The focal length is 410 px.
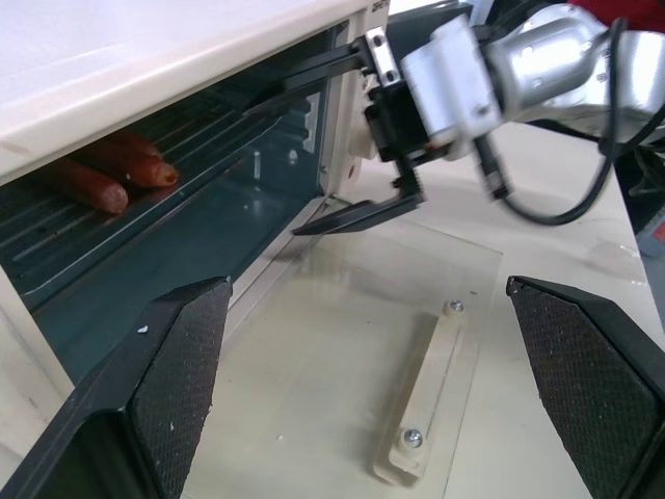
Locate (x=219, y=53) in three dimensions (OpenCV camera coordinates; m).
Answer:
(-0.041, -0.073, 0.149)

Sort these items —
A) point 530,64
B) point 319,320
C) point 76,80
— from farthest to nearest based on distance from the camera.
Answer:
point 319,320
point 530,64
point 76,80

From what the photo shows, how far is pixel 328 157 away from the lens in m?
0.324

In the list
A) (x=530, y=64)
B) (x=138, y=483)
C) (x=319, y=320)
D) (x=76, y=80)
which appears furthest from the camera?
(x=319, y=320)

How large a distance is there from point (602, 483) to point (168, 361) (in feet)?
0.249

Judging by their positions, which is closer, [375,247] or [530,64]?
[530,64]

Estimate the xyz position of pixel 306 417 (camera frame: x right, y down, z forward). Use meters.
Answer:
(-0.015, 0.097, 0.238)

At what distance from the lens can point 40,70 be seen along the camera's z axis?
121 millimetres

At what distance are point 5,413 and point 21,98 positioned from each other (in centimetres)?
10.4

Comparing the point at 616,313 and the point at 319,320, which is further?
the point at 319,320

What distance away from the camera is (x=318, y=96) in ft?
0.953

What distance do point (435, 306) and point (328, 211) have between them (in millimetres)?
117

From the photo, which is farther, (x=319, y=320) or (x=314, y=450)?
(x=319, y=320)

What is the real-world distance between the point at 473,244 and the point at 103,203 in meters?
0.295

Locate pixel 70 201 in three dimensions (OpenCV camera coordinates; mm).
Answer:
(-149, -29, 231)

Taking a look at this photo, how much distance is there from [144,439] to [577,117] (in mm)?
274

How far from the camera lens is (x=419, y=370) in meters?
0.259

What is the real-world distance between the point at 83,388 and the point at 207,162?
0.217 m

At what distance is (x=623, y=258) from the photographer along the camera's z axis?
395 millimetres

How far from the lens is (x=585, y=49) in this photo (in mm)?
215

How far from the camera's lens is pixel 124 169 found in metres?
0.223

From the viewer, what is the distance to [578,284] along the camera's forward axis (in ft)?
1.168

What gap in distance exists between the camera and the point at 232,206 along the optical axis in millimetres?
345
